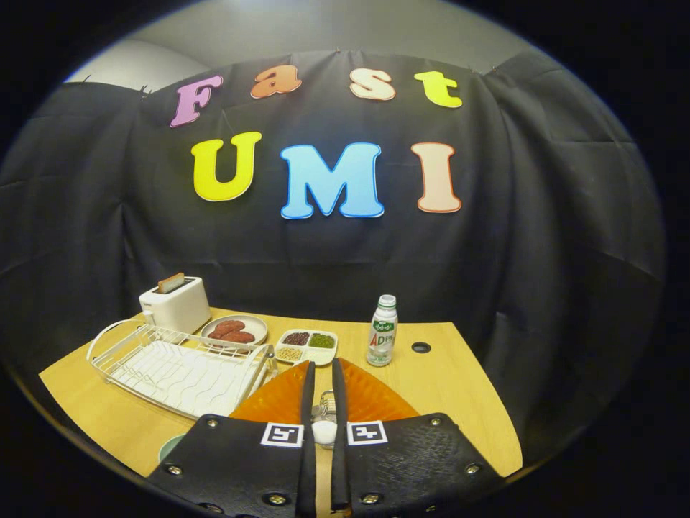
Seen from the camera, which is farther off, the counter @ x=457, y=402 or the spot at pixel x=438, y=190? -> the spot at pixel x=438, y=190
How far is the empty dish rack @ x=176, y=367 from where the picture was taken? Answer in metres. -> 0.391 metres
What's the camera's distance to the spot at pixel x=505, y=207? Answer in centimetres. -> 70.6 centimetres
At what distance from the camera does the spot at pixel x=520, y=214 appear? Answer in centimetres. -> 66.1 centimetres
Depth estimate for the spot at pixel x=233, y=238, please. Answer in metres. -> 0.790 metres
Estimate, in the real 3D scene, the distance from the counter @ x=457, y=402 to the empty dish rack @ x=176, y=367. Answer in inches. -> 24.9 inches
